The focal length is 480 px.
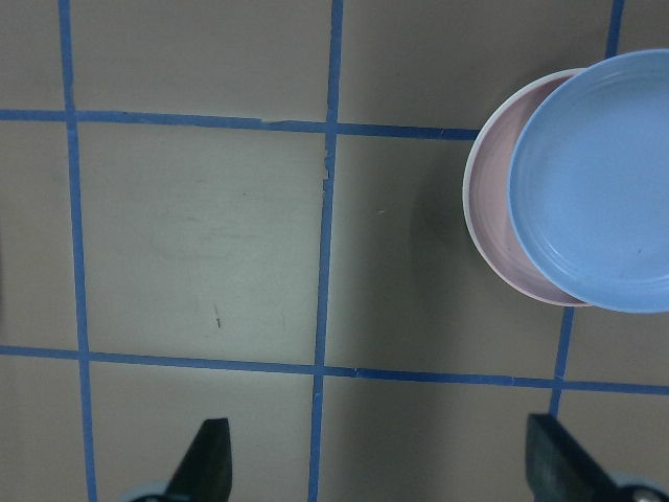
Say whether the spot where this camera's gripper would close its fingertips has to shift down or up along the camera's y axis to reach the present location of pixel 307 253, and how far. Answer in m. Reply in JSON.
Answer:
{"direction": "up", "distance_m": 0.055}

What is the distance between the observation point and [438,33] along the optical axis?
42.5 cm

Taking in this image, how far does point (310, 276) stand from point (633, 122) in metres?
0.321

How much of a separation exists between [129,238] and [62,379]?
0.172 m

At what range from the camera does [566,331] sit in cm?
47.9

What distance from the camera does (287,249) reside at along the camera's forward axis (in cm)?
47.0

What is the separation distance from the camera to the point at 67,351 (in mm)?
499

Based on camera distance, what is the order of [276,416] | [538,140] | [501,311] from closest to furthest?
[538,140]
[501,311]
[276,416]

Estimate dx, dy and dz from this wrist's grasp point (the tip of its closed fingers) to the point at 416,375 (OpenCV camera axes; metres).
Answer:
(0.067, 0.070, 0.334)

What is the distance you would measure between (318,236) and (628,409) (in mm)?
364

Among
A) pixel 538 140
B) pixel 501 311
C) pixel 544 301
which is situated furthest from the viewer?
pixel 501 311

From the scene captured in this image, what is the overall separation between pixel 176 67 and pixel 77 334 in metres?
0.285

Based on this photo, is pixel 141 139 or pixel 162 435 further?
pixel 162 435

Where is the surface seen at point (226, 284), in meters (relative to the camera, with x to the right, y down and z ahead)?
(-0.112, 0.035, 0.479)

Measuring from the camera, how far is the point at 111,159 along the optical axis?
0.457 meters

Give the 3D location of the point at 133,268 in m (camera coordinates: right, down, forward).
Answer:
(-0.204, 0.018, 0.479)

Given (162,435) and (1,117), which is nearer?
(1,117)

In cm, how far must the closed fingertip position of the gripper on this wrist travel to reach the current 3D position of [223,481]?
5.1

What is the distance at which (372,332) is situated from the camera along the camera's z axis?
485mm

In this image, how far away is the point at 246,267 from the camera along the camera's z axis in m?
0.475

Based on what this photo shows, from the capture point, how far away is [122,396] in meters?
0.508

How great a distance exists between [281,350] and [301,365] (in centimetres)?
2.5

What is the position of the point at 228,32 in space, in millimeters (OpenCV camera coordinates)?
(-99, -193, 430)

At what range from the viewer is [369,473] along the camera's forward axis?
51.9 centimetres

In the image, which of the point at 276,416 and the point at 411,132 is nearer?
the point at 411,132

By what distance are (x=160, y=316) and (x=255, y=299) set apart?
9.9 centimetres

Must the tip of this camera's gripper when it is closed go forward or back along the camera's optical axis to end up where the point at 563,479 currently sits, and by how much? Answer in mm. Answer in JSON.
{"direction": "back", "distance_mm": 39}
